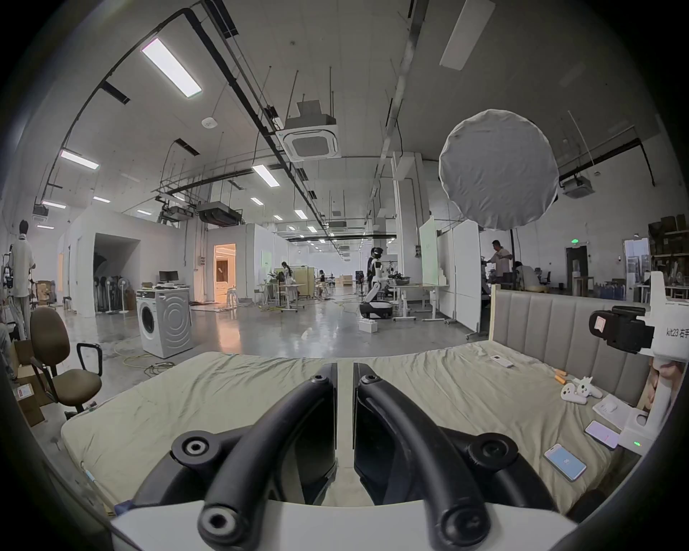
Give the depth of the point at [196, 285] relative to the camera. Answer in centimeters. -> Roughly 613.0 cm.
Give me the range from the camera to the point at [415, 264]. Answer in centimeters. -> Estimated at 590.8 cm.
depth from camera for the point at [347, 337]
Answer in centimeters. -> 318.4 cm from the camera.
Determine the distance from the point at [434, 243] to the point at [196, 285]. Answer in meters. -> About 7.629 m, straight-line.
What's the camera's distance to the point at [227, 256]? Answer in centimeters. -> About 701.2 cm from the camera.
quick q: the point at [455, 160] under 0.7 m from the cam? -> no
